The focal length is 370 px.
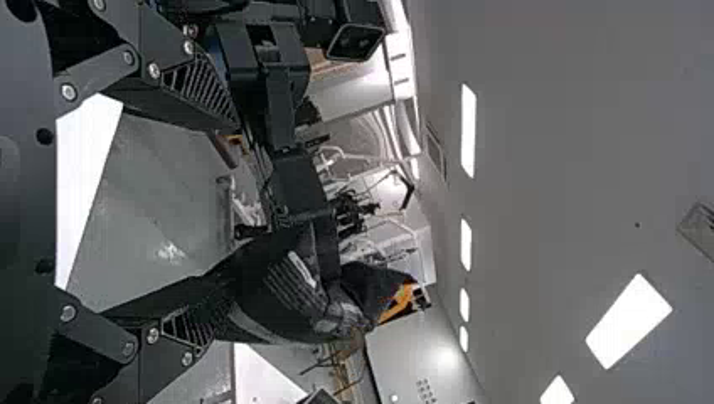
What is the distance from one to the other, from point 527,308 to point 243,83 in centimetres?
480.3

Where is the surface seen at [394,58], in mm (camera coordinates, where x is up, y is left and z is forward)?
(1914, -431, 4902)

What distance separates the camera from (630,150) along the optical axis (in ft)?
6.850

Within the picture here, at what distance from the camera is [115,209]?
197.3cm

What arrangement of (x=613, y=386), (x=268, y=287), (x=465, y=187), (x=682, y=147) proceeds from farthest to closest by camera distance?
(x=465, y=187)
(x=613, y=386)
(x=682, y=147)
(x=268, y=287)

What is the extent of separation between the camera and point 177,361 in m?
0.136

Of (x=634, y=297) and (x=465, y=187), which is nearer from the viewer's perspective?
(x=634, y=297)

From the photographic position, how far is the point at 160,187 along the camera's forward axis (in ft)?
8.284

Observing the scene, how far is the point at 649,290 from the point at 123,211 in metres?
3.175

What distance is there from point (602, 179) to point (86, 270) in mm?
2957

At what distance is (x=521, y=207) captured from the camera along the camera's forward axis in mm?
3663

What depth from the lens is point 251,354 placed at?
1.158 meters

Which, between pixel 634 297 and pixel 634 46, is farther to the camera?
pixel 634 297

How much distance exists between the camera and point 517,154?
338.9 cm

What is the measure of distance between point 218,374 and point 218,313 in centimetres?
261.8

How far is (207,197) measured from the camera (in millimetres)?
3258

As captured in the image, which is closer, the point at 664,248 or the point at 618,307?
the point at 664,248

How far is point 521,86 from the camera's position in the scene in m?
2.961

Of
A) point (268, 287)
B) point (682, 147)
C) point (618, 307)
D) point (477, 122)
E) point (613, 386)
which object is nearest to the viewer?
point (268, 287)

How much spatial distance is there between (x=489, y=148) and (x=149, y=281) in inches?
131.86

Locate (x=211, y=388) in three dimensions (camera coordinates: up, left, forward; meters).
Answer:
(-1.163, 0.936, 2.244)

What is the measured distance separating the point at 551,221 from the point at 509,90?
1.209 metres

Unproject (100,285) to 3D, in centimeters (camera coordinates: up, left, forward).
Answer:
(-39.1, 120.4, 166.2)
